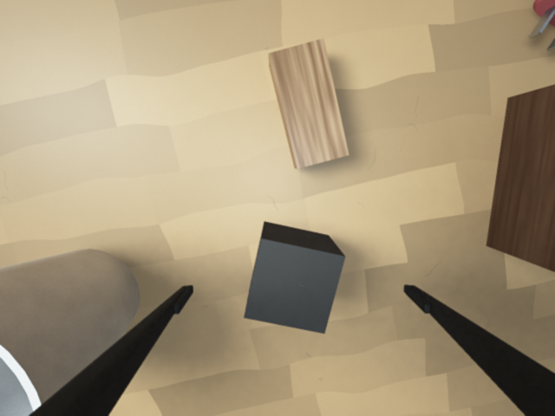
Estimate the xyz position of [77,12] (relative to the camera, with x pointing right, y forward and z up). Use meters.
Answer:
(-0.110, 0.153, 0.107)

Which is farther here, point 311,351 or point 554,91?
point 311,351

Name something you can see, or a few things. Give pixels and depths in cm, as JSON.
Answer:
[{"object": "cup", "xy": [59, 321], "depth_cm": 10.8}, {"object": "block", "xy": [294, 278], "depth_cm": 13.5}]

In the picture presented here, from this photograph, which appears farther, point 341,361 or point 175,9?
point 341,361

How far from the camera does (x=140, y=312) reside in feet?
0.59

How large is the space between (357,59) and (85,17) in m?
0.15

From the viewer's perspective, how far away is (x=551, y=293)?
183mm

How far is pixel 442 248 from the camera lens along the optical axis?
0.18 m

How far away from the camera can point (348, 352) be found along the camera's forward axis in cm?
18.7

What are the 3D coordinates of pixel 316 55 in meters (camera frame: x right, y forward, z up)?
(0.020, 0.141, 0.077)

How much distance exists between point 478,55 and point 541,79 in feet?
0.13

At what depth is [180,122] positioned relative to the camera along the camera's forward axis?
163mm

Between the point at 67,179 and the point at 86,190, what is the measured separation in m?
0.01

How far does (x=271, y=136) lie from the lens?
0.17 metres

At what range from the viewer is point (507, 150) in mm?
162

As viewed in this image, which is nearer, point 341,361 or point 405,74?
point 405,74

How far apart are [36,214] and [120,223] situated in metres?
0.05

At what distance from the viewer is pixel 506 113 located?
0.538 feet
